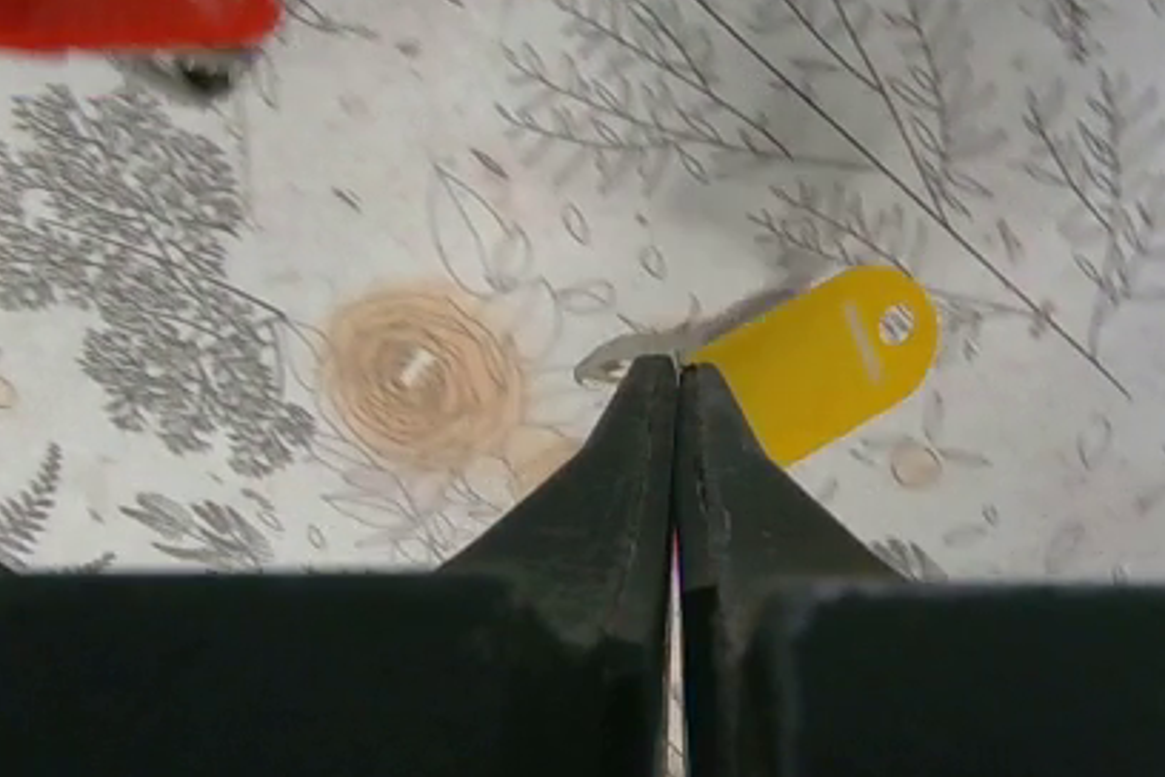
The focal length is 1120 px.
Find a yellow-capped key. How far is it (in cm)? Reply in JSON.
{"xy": [840, 352], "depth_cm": 15.9}
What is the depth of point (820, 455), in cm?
21.5
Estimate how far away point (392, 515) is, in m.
0.23
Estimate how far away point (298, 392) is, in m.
0.22
